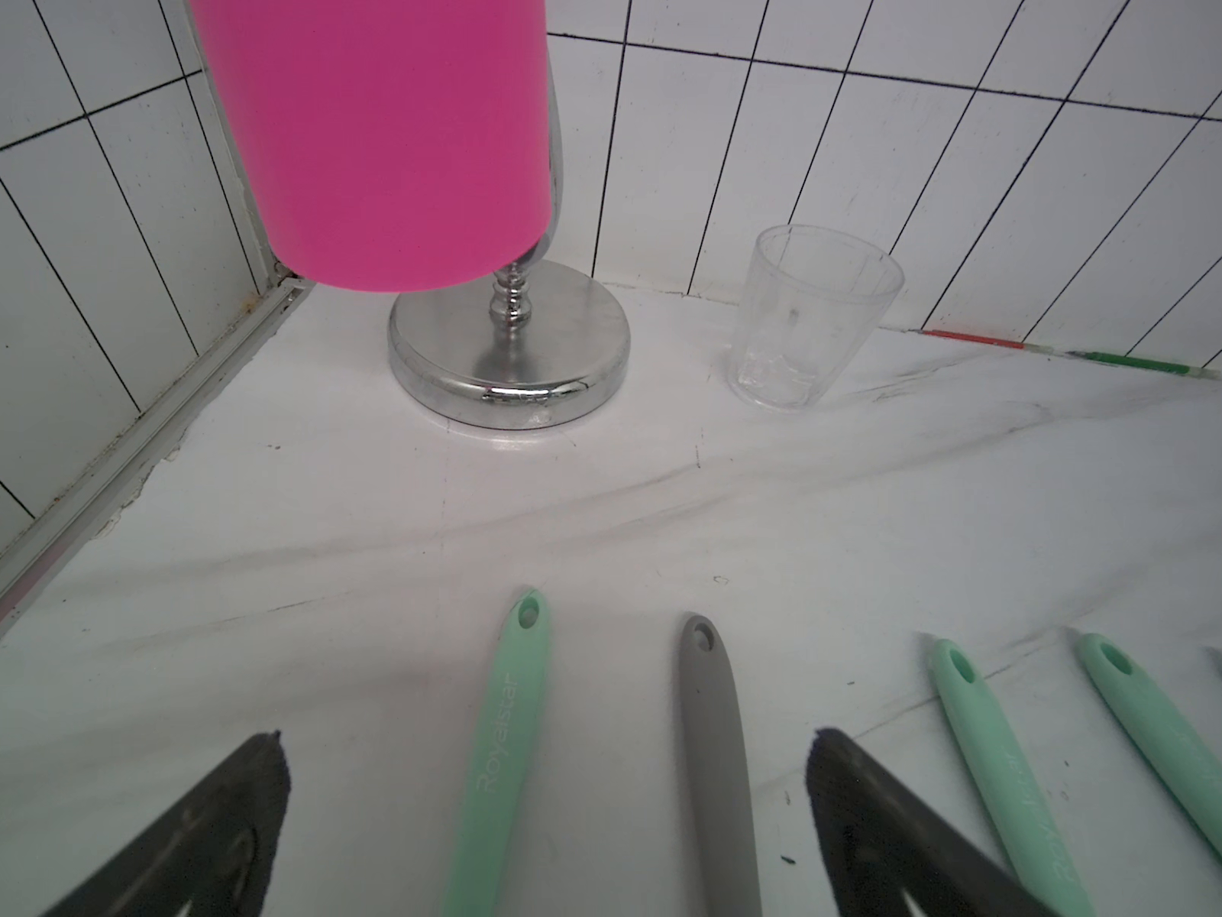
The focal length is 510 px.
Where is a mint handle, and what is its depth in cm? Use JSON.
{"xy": [504, 715], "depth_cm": 17.1}
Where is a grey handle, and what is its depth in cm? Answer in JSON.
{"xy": [717, 730], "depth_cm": 17.1}
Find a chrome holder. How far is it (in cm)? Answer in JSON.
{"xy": [510, 358], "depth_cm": 27.8}
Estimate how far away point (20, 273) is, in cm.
25.8
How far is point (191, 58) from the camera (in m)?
0.33
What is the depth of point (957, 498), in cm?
26.1
